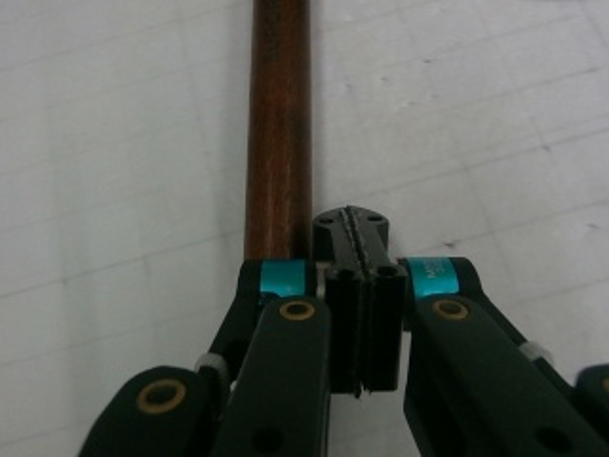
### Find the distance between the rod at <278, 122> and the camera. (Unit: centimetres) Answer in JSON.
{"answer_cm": 9.5}

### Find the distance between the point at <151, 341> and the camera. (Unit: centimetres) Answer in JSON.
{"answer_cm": 11.1}

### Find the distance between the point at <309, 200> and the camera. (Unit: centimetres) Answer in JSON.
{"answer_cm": 9.6}

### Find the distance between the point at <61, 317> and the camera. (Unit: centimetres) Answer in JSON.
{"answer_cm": 11.5}

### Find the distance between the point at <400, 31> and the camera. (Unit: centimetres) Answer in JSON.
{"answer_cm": 12.9}

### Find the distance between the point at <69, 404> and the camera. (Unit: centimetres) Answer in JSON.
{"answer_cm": 10.9}

